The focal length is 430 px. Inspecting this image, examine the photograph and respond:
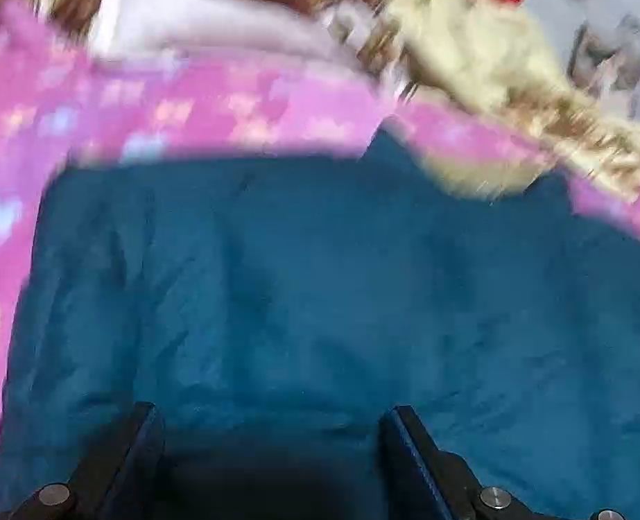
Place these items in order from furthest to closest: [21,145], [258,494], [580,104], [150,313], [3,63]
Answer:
[580,104]
[3,63]
[21,145]
[150,313]
[258,494]

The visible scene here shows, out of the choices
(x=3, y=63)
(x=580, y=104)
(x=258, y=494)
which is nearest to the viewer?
(x=258, y=494)

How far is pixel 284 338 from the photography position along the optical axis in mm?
139

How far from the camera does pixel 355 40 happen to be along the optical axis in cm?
55.8

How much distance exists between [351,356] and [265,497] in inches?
2.19

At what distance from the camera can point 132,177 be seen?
0.583 feet

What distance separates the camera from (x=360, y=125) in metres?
0.421

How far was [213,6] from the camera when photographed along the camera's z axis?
474mm

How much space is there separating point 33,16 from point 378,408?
0.725m

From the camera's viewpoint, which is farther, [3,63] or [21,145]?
[3,63]

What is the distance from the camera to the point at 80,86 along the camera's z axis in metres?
0.385

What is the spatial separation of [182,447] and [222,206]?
0.102 meters

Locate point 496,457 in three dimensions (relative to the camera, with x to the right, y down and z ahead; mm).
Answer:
(62, 64, 125)

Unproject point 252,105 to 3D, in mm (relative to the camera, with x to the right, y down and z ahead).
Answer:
(-64, -155, 403)

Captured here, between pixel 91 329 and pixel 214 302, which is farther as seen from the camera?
pixel 214 302

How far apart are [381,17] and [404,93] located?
12.4 cm

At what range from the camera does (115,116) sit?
0.339 metres

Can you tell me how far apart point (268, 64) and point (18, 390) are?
519 mm

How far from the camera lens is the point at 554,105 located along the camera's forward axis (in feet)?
2.382

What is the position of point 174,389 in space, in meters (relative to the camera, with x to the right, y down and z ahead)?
(-0.043, 0.038, 0.119)

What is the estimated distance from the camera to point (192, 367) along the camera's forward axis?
0.125 metres

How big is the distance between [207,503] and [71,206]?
12.8cm
